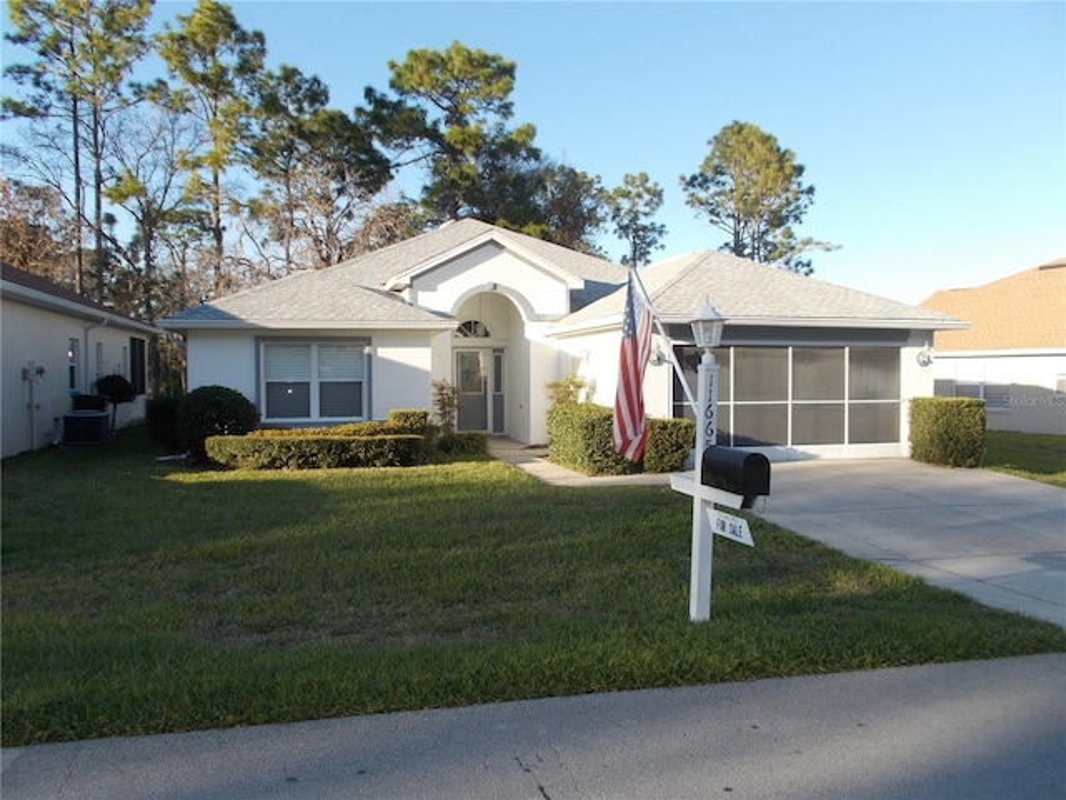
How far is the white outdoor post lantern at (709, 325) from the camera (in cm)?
619.5
